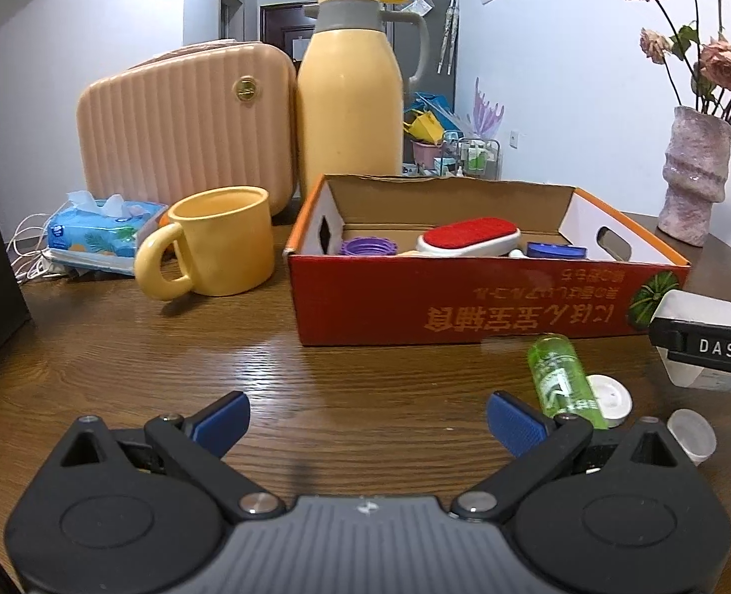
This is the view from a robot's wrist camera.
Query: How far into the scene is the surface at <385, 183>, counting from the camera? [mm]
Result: 419
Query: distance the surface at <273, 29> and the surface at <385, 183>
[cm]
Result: 454
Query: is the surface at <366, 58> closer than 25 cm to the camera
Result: No.
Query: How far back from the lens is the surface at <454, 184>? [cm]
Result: 42
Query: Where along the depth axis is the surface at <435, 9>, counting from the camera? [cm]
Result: 223
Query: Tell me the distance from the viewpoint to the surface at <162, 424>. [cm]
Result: 9
